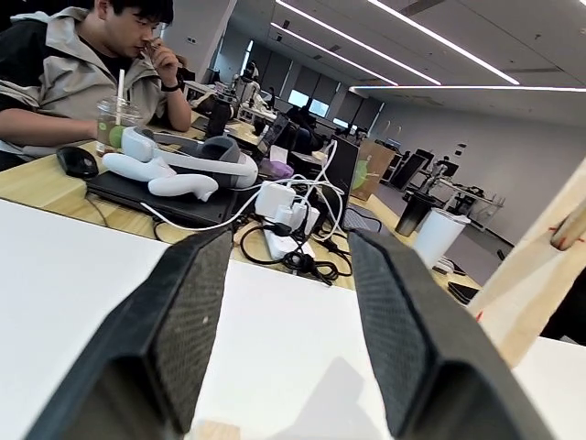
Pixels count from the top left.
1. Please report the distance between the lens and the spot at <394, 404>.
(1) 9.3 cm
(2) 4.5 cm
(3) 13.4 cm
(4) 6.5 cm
4
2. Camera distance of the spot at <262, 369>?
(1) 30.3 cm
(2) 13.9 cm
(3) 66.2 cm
1
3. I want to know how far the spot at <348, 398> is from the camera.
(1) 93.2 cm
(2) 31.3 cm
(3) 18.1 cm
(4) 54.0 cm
2
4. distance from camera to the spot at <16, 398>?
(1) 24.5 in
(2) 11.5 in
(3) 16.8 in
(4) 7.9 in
4
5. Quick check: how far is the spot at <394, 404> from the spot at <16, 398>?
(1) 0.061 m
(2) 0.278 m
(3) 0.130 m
2
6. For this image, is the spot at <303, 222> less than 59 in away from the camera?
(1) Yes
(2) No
1
